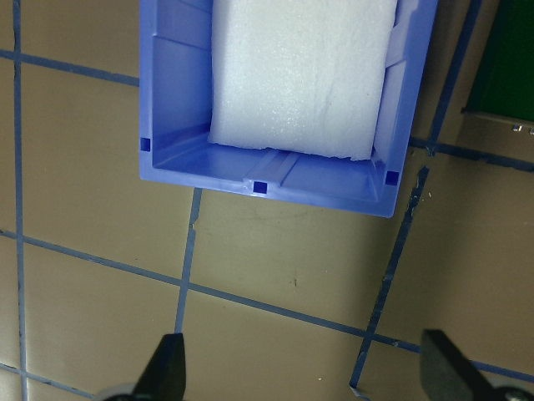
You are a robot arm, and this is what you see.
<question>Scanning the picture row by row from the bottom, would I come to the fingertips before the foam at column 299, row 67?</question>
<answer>Yes.</answer>
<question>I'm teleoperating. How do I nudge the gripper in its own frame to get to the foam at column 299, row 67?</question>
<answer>1.6 centimeters right, 16.3 centimeters up, 22.6 centimeters forward.</answer>
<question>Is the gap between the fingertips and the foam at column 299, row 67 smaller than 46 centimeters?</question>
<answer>Yes.</answer>
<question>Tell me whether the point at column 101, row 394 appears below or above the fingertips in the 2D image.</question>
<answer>Below.</answer>
